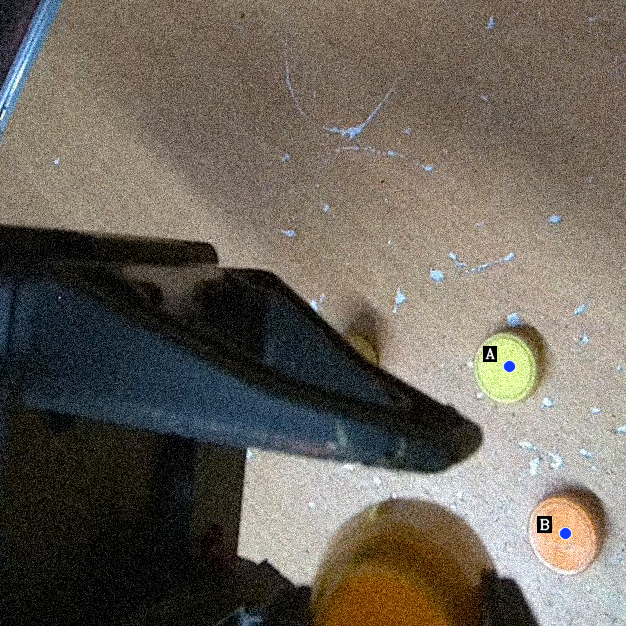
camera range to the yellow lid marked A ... 31.8 cm
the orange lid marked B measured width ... 3.2 cm
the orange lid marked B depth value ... 29.9 cm
